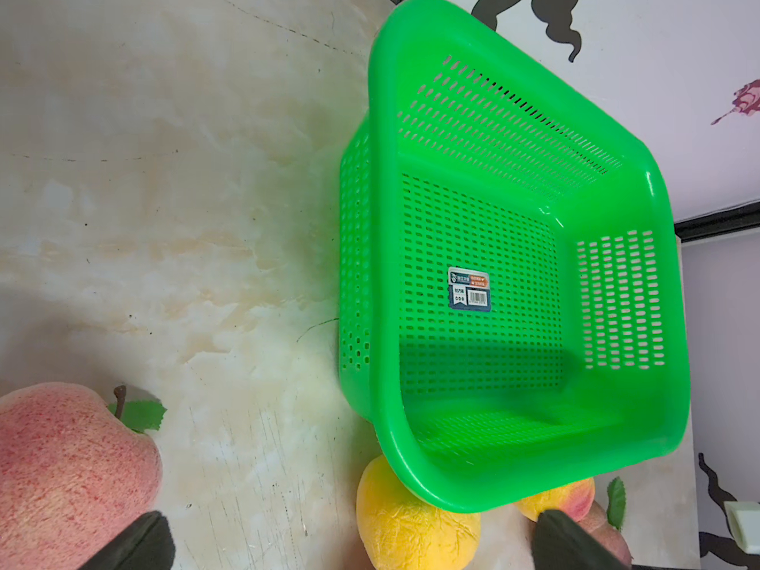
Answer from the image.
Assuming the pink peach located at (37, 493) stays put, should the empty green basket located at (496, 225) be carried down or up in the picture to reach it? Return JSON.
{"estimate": "down"}
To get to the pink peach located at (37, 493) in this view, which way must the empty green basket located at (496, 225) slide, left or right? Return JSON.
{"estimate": "left"}
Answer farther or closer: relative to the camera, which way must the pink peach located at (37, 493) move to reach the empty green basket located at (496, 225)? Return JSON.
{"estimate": "farther"}
